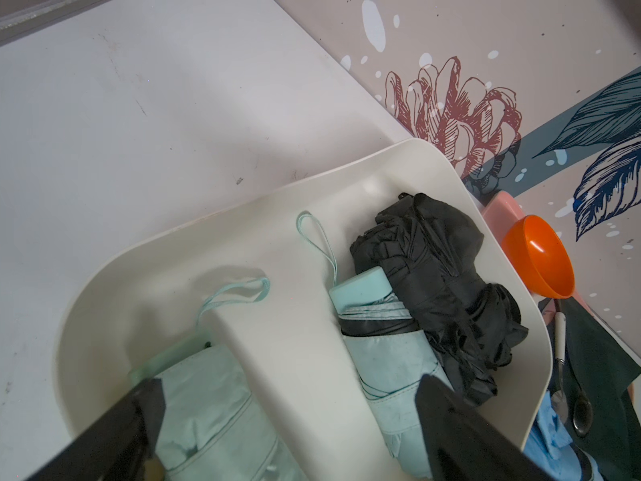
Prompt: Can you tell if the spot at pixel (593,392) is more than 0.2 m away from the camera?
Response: yes

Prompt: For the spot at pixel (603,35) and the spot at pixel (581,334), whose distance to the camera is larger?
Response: The spot at pixel (581,334), it's more distant.

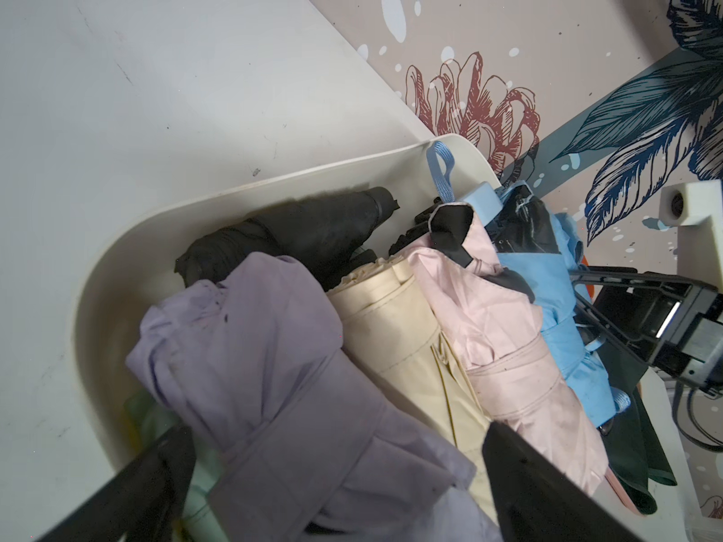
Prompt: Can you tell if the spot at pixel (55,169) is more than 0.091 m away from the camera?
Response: yes

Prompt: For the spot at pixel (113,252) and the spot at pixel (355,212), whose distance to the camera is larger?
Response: The spot at pixel (355,212), it's more distant.

